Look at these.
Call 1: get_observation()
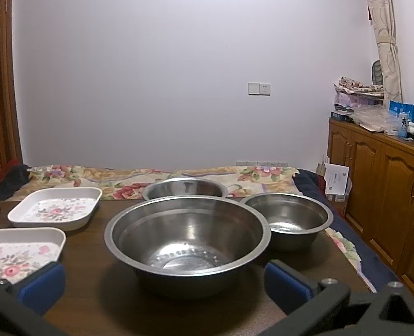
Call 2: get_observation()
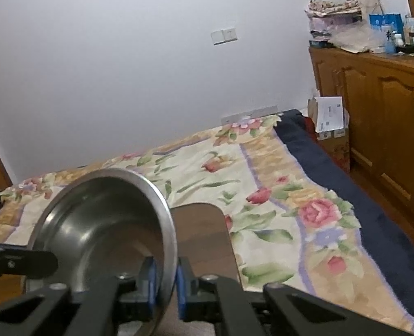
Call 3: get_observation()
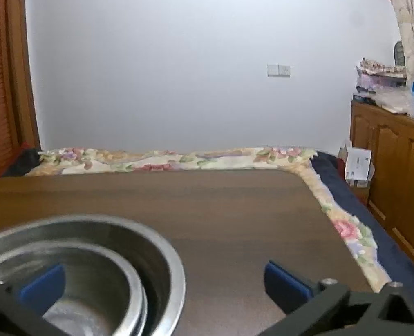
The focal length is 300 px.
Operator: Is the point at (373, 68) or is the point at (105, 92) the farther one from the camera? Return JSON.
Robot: {"result": "point at (105, 92)"}
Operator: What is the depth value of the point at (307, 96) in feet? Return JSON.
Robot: {"result_ft": 6.7}
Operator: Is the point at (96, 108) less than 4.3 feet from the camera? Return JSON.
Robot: {"result": false}
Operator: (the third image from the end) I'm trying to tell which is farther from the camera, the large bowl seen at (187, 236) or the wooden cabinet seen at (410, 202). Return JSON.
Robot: {"result": "wooden cabinet"}
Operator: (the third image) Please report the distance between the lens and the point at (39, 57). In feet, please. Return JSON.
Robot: {"result_ft": 6.6}
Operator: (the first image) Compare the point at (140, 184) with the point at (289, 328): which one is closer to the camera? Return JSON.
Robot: {"result": "point at (289, 328)"}
